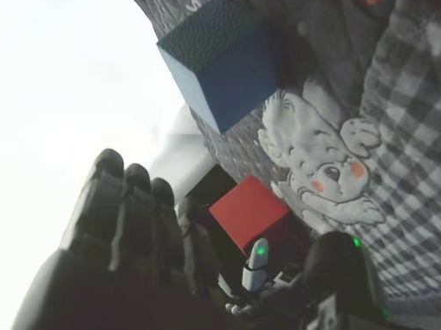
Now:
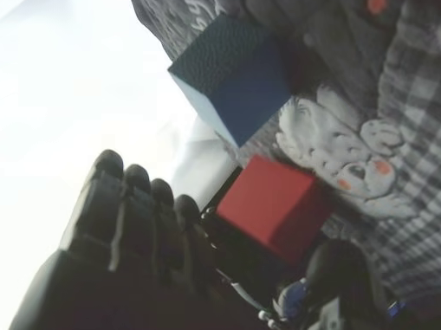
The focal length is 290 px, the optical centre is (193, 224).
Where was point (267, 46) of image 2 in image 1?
[260, 31]
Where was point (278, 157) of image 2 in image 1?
[257, 155]
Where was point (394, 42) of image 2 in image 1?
[385, 34]
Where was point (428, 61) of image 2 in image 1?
[415, 57]
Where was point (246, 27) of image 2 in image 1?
[241, 10]
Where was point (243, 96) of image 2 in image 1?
[231, 79]
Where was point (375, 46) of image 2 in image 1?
[366, 38]
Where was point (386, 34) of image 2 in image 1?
[379, 25]
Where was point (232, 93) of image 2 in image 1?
[221, 74]
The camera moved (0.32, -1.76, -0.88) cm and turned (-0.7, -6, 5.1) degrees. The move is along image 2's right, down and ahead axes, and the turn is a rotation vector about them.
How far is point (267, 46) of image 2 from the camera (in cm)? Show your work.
In image 1: (260, 31)
Lens distortion: small
Corrected for the turn = (260, 31) rotated by (0.7, 6, -5.1) degrees = (275, 14)
Shift in y = 14 - 46 = -32 px
Pixels from centre = 14 - 224 = -210 px
Depth = (focal length * move down - pixels from centre * move ahead) / shift = (290 * (-1.76) - (-210) * (-0.88)) / (-32) = (-510.4 - 184.8) / (-32) = -695.2 / (-32) = 21.7 cm
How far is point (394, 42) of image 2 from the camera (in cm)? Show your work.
In image 1: (385, 34)
Lens distortion: too large to triangulate
Depth ≈ 14.7 cm
